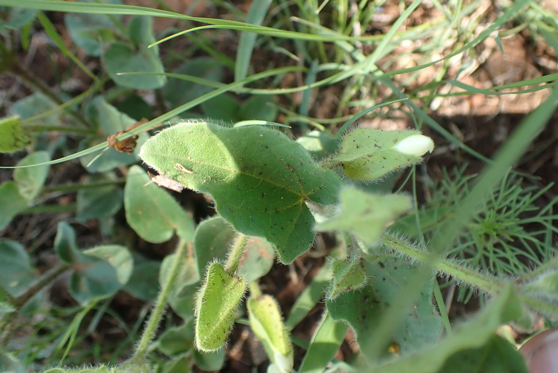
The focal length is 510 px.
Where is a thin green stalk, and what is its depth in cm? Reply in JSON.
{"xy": [159, 304], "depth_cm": 16.4}
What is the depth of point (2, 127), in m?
0.153
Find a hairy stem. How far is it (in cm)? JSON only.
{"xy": [445, 265], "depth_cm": 12.1}
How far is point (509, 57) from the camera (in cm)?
21.9
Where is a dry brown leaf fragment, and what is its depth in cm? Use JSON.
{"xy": [125, 142], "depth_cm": 15.8}
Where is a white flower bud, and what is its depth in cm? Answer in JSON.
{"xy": [415, 145], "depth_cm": 11.6}
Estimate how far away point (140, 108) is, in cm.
20.6
